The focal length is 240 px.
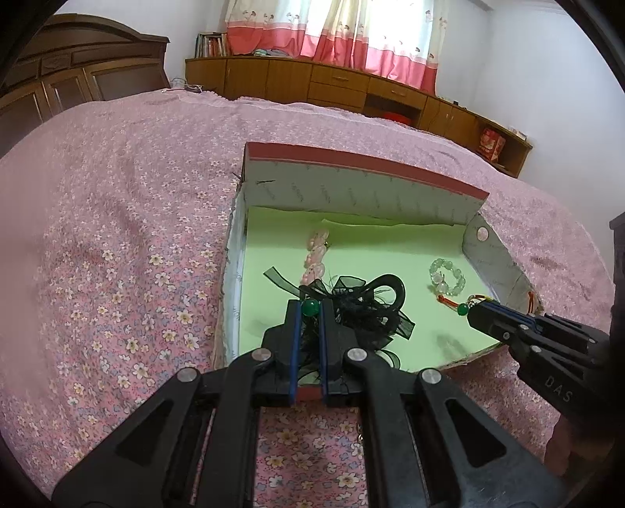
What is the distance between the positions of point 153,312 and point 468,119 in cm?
250.5

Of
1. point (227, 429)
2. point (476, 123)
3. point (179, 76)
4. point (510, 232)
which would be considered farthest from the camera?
point (476, 123)

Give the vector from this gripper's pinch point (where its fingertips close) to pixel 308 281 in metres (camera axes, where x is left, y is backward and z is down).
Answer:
(0.000, -0.058, -0.010)

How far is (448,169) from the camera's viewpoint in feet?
1.43

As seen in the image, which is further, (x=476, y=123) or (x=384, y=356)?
(x=476, y=123)

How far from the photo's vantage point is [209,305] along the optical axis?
0.15 meters

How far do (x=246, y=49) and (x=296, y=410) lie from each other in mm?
2411

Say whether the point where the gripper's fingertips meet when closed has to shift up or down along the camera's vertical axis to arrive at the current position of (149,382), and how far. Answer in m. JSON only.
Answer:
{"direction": "down", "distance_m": 0.046}

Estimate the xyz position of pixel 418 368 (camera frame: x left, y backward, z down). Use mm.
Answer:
(-80, -146, 86)

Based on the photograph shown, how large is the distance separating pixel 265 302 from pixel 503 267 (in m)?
0.26

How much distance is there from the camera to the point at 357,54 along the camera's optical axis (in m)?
1.68

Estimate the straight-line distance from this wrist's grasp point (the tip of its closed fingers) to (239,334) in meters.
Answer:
0.05

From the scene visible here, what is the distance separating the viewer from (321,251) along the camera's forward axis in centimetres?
20.8

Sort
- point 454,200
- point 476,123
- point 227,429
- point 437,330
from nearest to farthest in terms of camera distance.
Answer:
point 227,429 → point 437,330 → point 454,200 → point 476,123

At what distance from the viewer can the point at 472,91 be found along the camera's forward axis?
6.074 ft

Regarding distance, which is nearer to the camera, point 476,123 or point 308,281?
point 308,281

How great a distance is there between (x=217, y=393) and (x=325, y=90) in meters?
2.20

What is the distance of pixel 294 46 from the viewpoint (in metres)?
1.61

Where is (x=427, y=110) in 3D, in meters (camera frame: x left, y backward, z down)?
(-1.131, -1.800, -1.318)

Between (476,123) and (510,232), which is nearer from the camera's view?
(510,232)

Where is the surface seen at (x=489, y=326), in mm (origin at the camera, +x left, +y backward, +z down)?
(-122, -122, 51)

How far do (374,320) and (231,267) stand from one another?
91 millimetres

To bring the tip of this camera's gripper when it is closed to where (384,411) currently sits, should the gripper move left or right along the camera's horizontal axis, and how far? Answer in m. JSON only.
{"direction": "right", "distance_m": 0.021}

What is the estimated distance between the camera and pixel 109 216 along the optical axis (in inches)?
7.83

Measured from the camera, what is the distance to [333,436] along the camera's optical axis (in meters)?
0.11

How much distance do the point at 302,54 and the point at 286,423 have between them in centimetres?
256.5

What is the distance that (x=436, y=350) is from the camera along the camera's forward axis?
6.21 inches
